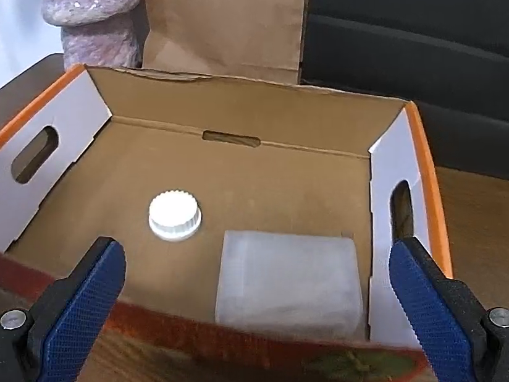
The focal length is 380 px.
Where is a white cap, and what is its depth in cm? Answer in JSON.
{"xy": [172, 216], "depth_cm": 27.1}
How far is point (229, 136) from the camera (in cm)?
37.6
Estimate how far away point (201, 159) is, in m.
0.349
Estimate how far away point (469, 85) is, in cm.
30.3
